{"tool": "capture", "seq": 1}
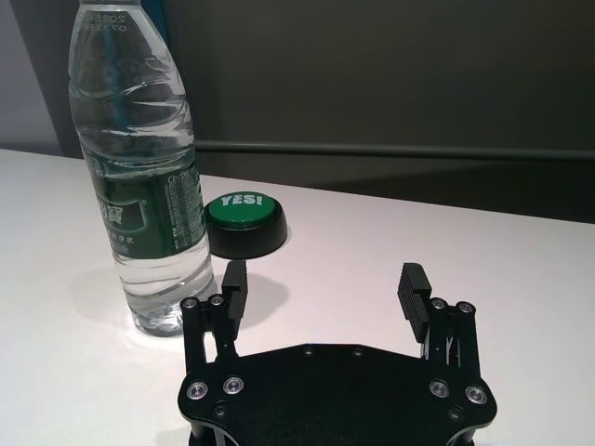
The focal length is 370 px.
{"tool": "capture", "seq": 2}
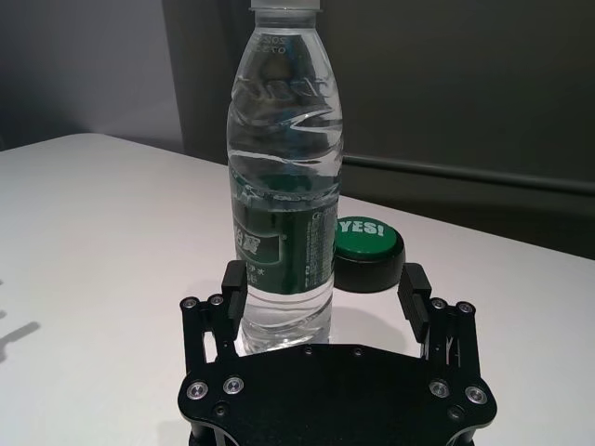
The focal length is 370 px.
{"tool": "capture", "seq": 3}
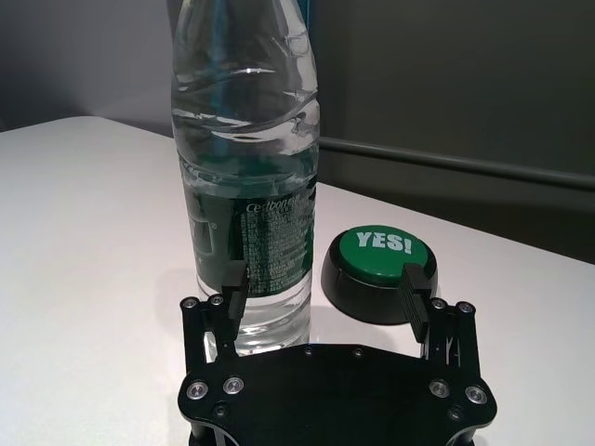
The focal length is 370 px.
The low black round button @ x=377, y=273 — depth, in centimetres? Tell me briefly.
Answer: Roughly 24.5 centimetres from the viewpoint.
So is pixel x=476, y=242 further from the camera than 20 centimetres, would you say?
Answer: Yep.
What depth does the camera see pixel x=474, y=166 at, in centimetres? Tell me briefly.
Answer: Looks like 62.3 centimetres.
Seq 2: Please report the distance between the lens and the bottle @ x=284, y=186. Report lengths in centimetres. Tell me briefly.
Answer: Around 18.6 centimetres.
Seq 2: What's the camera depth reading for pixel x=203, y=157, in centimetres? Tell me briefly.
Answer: Roughly 72.6 centimetres from the viewpoint.
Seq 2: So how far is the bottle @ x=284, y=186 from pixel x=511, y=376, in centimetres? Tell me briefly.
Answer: Somewhere around 20.2 centimetres.
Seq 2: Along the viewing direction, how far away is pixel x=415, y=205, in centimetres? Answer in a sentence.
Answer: Its depth is about 97.7 centimetres.
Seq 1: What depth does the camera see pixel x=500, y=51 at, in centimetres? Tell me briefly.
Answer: Somewhere near 78.0 centimetres.
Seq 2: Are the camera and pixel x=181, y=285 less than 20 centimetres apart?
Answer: Nope.
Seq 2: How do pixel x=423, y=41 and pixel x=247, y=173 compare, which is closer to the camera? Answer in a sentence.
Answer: Pixel x=247, y=173 is nearer the lens.
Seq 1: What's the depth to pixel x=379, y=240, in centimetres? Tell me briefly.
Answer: Roughly 36.8 centimetres.
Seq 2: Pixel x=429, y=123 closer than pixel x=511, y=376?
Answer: Nope.
